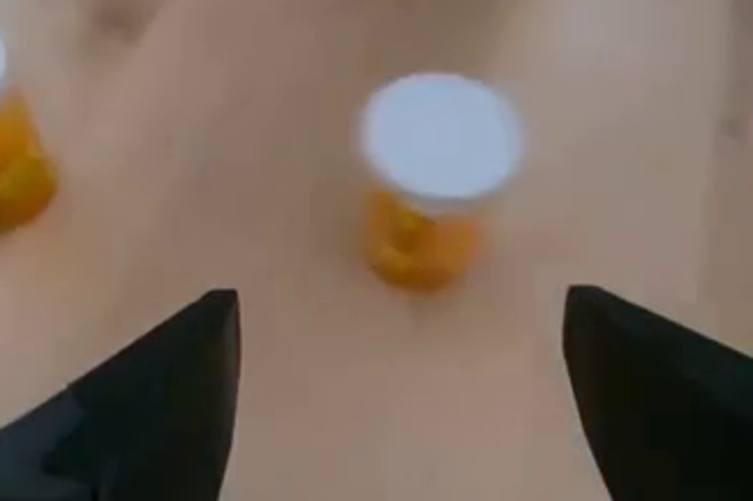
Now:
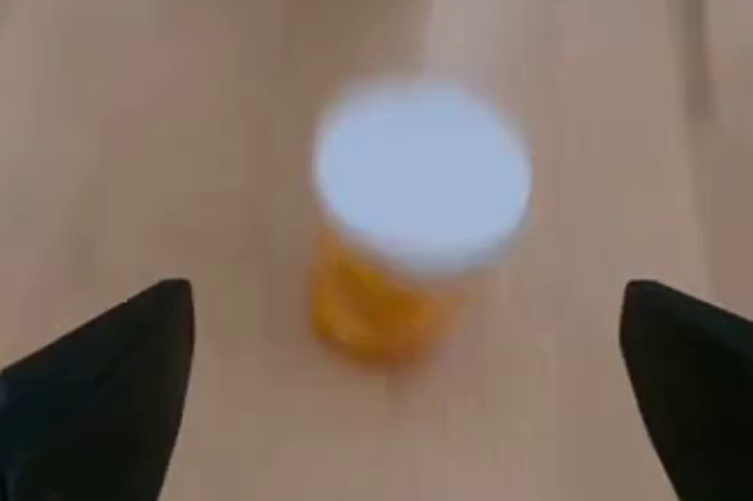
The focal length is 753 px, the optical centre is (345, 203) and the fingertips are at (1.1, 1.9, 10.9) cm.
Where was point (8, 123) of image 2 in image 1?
[167, 75]
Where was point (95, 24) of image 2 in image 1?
[241, 7]
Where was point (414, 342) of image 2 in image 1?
[432, 275]
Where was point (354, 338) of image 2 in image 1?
[389, 266]
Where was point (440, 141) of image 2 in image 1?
[452, 121]
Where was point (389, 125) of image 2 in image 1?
[418, 106]
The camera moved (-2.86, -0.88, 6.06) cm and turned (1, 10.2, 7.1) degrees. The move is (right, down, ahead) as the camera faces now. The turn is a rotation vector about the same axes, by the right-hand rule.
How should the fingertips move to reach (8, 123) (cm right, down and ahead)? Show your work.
In image 1: (167, 75)
Lens distortion: small
Corrected for the turn = (167, 75) rotated by (-1, -10.2, -7.1) degrees = (4, 114)
Shift in y = 114 - 123 = -9 px, too small to triangulate
Estimated depth ≈ 22.5 cm
Right of the camera = (x - centre x) * depth / focal length = (8 - 345) * 22.5 / 753 = -10.1 cm
Down from the camera = (y - centre y) * depth / focal length = (123 - 203) * 22.5 / 753 = -2.4 cm
From the fingertips = (right, down, depth) - fingertips = (-10.1, -2.4, 22.5) - (1.1, 1.9, 10.9) = (-11.2, -4.3, 11.6) cm
Between the fingers? no
